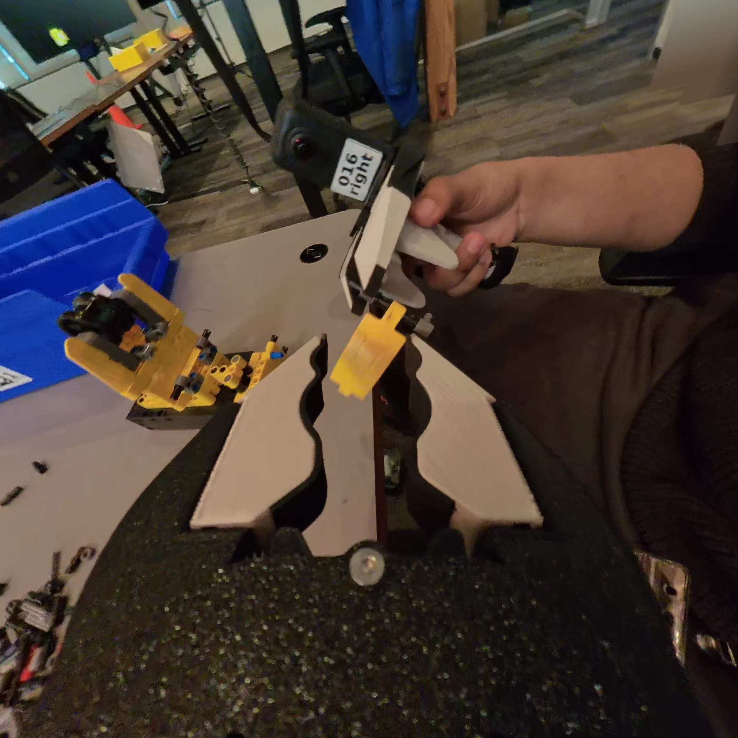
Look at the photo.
[request] Farther one, the grey table @ (247, 271) or the spot at pixel (6, 555)?
[reply] the grey table @ (247, 271)
[request] Farther one, the spot at pixel (234, 671) or the spot at pixel (243, 70)?
[reply] the spot at pixel (243, 70)
[request] Farther one, the spot at pixel (119, 708) or the spot at pixel (143, 105)?
[reply] the spot at pixel (143, 105)
[request] Farther one, the spot at pixel (100, 160) or the spot at pixel (208, 432)?
[reply] the spot at pixel (100, 160)
[request] How far apart are the spot at pixel (100, 160) and the grey table @ (247, 271) in real space, point to point?
[reply] ~290.5 cm
